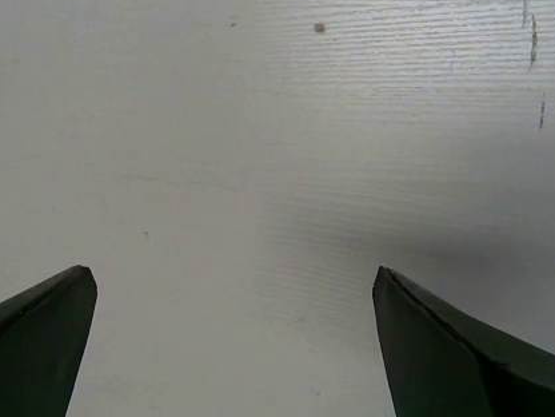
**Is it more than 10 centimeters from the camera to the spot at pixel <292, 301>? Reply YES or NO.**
YES

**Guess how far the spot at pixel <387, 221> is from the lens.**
around 30.8 centimeters

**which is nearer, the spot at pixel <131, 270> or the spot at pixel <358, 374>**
the spot at pixel <358, 374>

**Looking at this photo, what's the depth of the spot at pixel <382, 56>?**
around 29.1 centimeters

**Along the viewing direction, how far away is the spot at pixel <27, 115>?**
around 40.0 centimeters

